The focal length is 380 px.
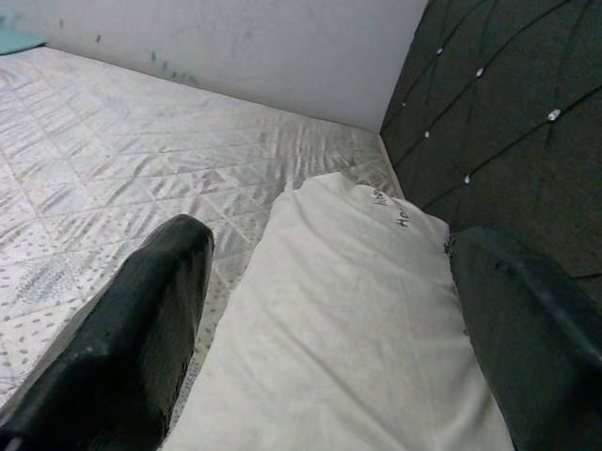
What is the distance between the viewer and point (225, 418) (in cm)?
33.6

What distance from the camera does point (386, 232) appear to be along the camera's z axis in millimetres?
568

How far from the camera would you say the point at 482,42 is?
798 millimetres

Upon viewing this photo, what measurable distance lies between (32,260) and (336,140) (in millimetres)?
917

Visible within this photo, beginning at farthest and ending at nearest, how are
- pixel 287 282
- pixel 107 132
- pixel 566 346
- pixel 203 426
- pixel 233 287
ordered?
pixel 107 132 > pixel 233 287 > pixel 287 282 > pixel 203 426 > pixel 566 346

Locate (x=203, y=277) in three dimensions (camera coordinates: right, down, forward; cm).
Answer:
(-2.4, 1.4, 9.3)

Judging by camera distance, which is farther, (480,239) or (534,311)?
(480,239)

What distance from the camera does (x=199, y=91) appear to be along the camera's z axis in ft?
4.38

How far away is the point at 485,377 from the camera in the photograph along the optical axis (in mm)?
85

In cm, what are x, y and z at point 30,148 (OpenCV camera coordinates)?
(-56.8, -15.4, 80.1)

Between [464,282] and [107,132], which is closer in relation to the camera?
[464,282]

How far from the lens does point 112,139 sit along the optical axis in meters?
0.92

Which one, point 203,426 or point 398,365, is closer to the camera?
point 203,426

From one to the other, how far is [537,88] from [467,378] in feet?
1.53

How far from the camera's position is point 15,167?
0.74m

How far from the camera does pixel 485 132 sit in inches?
28.19

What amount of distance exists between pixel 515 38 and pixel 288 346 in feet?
2.21

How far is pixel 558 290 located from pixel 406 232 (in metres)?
0.53

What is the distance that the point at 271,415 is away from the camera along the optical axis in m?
0.33

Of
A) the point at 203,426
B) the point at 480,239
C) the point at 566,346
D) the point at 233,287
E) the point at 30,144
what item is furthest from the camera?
the point at 30,144

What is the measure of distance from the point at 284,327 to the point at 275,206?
0.37 meters

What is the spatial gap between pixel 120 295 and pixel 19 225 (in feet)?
2.31

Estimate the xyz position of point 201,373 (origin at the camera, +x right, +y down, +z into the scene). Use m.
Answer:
(-0.106, 0.160, 0.404)
